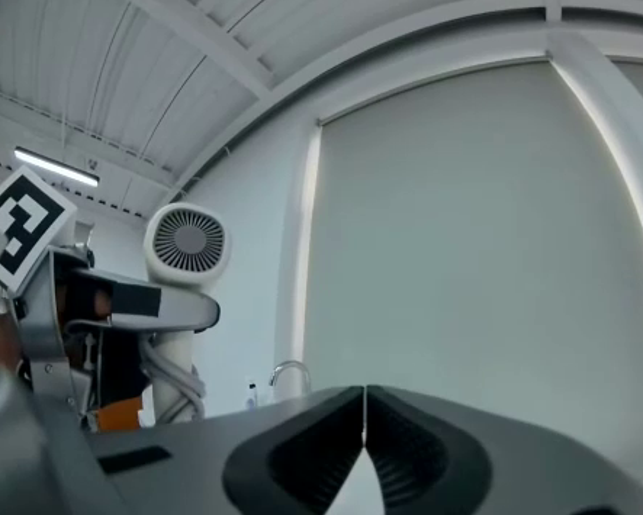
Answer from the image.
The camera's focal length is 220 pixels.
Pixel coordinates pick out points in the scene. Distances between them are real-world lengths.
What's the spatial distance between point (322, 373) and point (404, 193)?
approx 885 mm
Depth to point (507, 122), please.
I'd say 707 mm.
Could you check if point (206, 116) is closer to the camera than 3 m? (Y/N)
Y
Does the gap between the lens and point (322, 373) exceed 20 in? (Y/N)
Y
